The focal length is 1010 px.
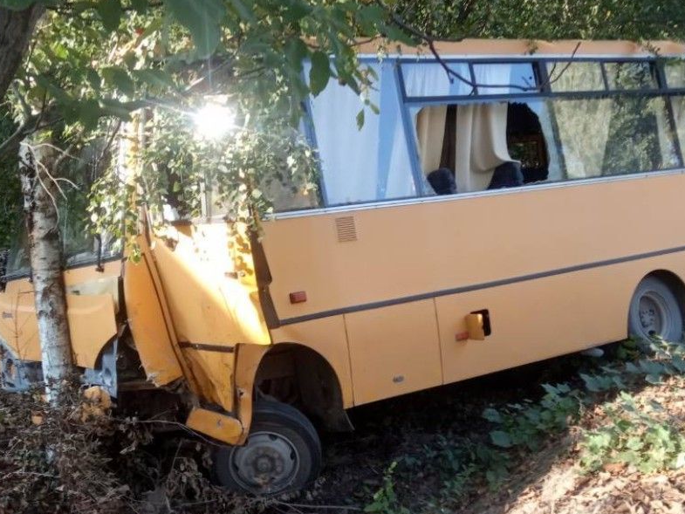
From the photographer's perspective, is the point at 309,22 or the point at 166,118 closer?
the point at 309,22

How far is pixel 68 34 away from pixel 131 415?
2.72 m

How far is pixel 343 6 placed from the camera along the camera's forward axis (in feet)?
12.4

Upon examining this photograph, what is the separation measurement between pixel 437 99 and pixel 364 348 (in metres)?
2.07

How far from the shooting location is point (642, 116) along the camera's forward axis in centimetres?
926

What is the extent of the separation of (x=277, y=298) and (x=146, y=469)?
148cm

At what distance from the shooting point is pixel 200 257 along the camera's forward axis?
260 inches

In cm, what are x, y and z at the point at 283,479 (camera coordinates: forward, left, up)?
(680, 40, -151)

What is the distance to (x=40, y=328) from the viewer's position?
6.93 metres

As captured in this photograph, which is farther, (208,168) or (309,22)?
(208,168)

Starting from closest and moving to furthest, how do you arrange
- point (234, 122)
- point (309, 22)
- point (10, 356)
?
point (309, 22) → point (234, 122) → point (10, 356)

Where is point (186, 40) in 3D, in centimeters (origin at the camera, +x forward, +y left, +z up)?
(528, 81, 112)

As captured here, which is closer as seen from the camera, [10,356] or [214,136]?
[214,136]

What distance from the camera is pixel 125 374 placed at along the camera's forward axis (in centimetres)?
679

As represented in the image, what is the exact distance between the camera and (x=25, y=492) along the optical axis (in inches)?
233

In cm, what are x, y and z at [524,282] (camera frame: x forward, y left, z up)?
(783, -140, -20)

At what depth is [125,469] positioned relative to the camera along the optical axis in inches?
265

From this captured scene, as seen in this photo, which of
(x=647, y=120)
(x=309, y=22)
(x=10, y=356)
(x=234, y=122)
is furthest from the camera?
(x=647, y=120)

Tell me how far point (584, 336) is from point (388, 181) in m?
2.33

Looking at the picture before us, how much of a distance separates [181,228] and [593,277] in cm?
359

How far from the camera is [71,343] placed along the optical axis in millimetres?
6867

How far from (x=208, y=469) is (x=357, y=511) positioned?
1041 mm

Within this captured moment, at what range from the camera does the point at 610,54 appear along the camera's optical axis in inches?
359
